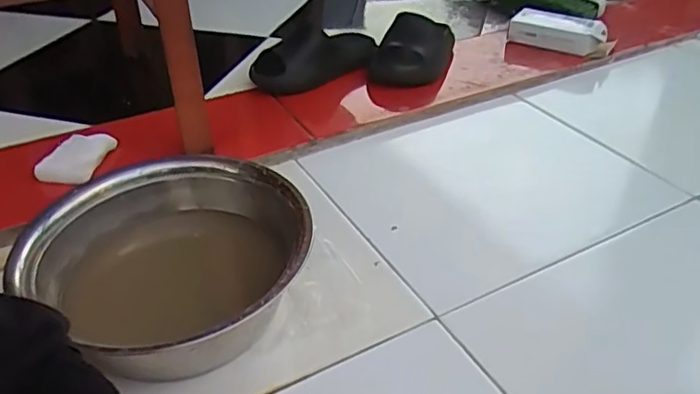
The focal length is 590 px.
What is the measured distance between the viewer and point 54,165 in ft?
2.450

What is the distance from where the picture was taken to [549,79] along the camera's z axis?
40.39 inches

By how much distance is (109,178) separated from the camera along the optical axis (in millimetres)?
604

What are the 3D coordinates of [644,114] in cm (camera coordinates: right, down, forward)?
(57.6, -16.2, 115.2)

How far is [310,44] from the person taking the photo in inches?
37.81

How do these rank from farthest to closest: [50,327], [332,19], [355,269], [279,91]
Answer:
[332,19] → [279,91] → [355,269] → [50,327]

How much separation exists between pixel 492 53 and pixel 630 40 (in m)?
0.275

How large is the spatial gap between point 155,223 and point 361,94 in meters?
0.442

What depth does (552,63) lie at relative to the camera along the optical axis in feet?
3.462

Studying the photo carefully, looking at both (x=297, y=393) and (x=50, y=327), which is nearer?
(x=50, y=327)

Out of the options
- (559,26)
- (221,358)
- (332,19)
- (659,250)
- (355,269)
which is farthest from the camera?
(332,19)

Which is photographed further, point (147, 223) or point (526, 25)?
point (526, 25)

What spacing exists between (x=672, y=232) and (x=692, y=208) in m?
0.048

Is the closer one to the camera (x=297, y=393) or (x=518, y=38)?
(x=297, y=393)

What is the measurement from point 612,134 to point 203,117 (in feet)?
2.661

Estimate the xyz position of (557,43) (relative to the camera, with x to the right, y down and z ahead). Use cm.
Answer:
(37.3, -27.6, 105.7)

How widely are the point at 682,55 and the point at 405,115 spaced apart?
0.611 meters

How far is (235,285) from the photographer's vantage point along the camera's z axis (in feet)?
2.095

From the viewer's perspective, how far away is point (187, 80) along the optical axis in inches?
29.04

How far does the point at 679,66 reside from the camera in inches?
44.36

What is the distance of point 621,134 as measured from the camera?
1172 mm

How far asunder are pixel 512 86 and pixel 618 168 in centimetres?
21.1

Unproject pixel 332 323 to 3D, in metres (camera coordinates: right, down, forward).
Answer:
(-0.017, 0.122, 0.571)
